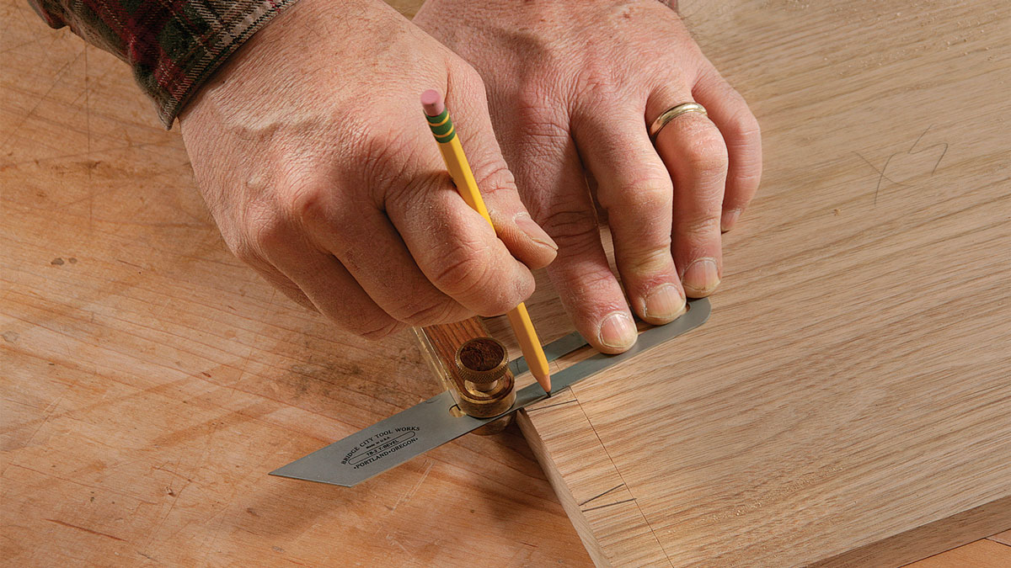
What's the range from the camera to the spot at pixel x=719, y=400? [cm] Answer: 39.1 cm
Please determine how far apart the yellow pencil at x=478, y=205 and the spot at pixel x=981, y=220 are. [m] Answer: 0.219 m
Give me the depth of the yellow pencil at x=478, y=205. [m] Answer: 0.334 m
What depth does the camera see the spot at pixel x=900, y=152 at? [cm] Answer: 44.4 cm
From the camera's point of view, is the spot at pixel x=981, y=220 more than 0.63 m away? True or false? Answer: false
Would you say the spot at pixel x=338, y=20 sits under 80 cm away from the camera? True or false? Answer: true
